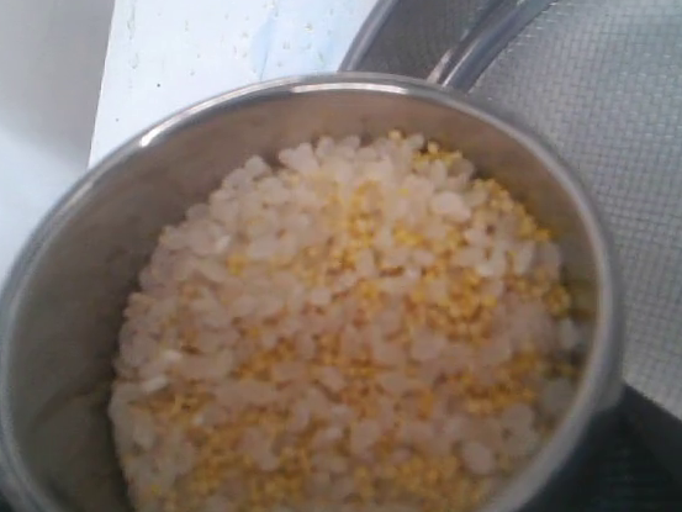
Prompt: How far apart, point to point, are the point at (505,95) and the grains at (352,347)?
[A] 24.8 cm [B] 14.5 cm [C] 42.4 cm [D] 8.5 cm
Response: B

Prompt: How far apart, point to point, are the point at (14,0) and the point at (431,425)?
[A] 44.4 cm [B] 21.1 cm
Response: A

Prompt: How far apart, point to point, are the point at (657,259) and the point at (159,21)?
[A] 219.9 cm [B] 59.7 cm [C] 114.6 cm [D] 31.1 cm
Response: D

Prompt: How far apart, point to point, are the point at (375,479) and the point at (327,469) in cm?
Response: 0.6 cm.

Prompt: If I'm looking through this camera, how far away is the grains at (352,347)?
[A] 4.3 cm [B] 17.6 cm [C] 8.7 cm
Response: C

